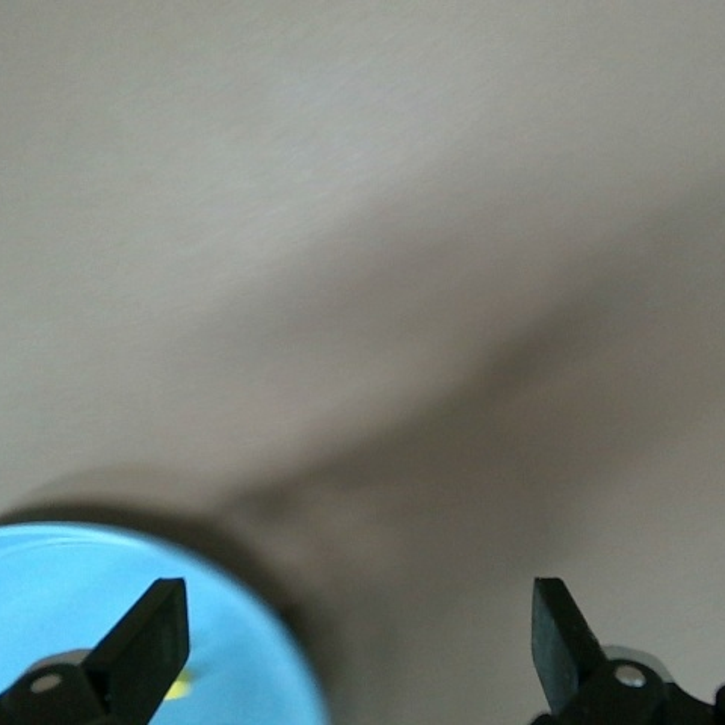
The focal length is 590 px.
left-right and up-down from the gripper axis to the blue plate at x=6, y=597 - Left 14.8 cm, down 3.6 cm.
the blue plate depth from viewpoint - 23.4 cm.
